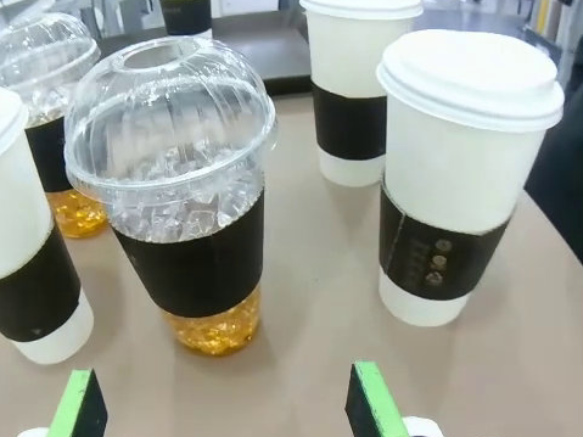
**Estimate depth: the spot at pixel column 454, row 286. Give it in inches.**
9.4 inches.

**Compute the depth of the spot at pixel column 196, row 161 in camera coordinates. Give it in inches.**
It's 6.0 inches away.

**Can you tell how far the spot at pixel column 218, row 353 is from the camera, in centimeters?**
It's 25.2 centimeters away.

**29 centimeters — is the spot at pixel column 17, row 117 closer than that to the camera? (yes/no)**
Yes

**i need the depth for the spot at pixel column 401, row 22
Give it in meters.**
The depth is 0.276 meters.

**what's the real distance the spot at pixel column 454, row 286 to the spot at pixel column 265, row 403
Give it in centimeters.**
Looks like 12.6 centimeters.

